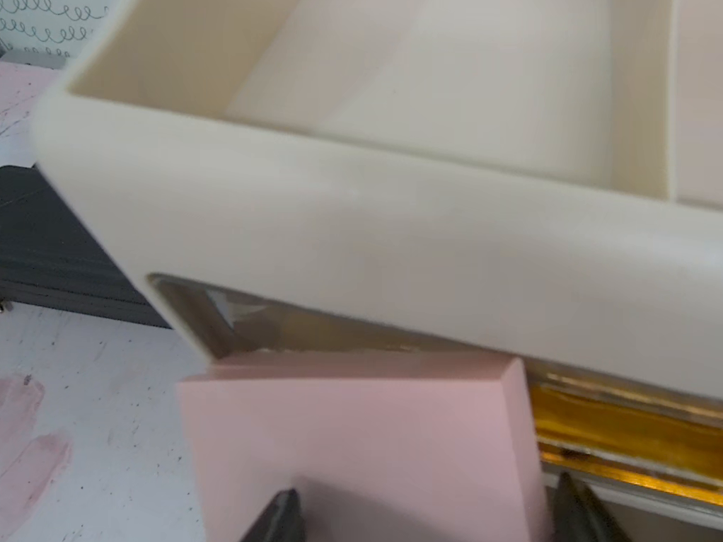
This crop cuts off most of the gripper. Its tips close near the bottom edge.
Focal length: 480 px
The left/right gap between the gripper fingers and the black case at <19, 243> measures 0.245 meters to the left.
To be level with the black case at <19, 243>, the gripper must still advance 0.189 meters.
